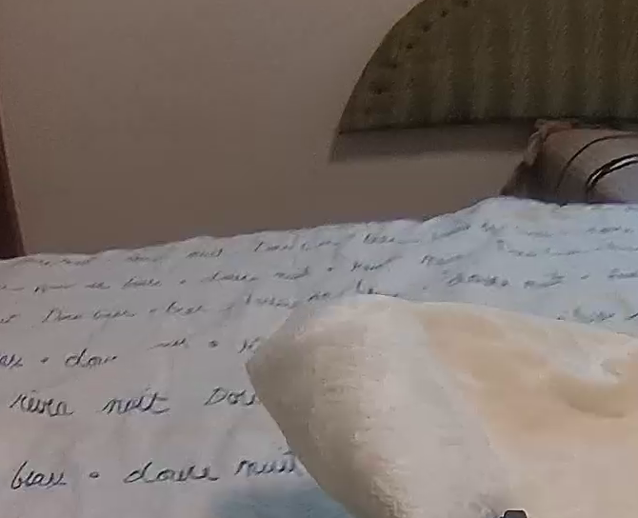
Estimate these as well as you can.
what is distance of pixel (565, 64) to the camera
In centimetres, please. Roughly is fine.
Around 138 cm.
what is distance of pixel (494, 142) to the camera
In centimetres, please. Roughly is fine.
Around 147 cm.
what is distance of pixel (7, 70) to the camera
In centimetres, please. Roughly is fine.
Around 144 cm.
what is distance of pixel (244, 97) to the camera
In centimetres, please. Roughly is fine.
Around 146 cm.
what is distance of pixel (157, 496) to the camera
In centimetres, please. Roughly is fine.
Around 32 cm.
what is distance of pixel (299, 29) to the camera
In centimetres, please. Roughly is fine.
Around 142 cm.
